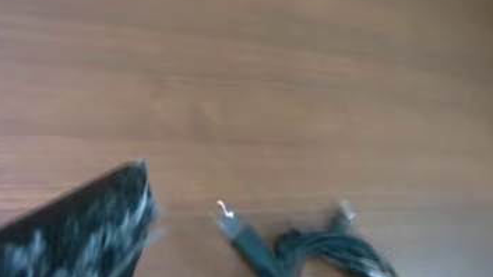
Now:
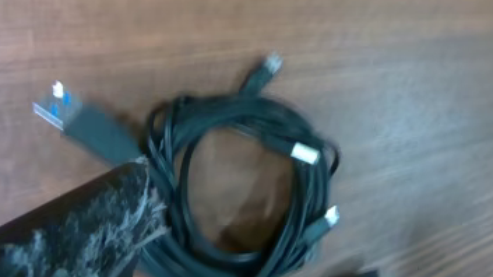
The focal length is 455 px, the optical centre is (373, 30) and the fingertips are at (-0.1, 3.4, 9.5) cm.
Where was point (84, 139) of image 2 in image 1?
[245, 247]
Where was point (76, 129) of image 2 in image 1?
[240, 239]
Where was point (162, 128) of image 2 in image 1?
[284, 250]
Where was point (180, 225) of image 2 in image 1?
out of view
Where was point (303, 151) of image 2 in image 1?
[376, 274]
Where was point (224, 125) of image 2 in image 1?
[321, 254]
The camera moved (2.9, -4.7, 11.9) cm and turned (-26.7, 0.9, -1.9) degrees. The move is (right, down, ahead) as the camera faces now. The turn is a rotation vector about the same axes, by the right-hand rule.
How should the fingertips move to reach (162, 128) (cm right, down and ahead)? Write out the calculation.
Same point in image 1: (284, 250)
Lens distortion: small
Without the rotation = (284, 250) rotated by (26.7, -0.9, 1.9) degrees = (282, 20)
Shift in x = 282 - 162 = 120 px
Pixels from centre = 282 - 373 = -91 px
Depth = (focal length · move right - pixels from centre · move ahead) / shift = (455 · 2.9 - (-91) · 11.9) / 120 = (1319.5 - (-1082.9)) / 120 = 2402.4 / 120 = 20.0 cm
Right of the camera = (x - centre x) · depth / focal length = (162 - 373) · 20.0 / 455 = -9.3 cm
Down from the camera = (y - centre y) · depth / focal length = (128 - 30) · 20.0 / 455 = 4.3 cm
From the fingertips = (right, down, depth) - fingertips = (-9.3, 4.3, 20.0) - (-0.1, 3.4, 9.5) = (-9.2, 0.9, 10.5) cm
Is that point where the fingertips would close? no
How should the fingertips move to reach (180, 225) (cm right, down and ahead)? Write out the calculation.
Same point in image 1: out of view, so can't triangulate
Depth ≈ 20.0 cm
Right of the camera ≈ -8.6 cm
Down from the camera ≈ 8.7 cm
From the fingertips = (right, down, depth) - fingertips = (-8.6, 8.7, 20.0) - (-0.1, 3.4, 9.5) = (-8.5, 5.3, 10.5) cm
Is that point where the fingertips would close? no
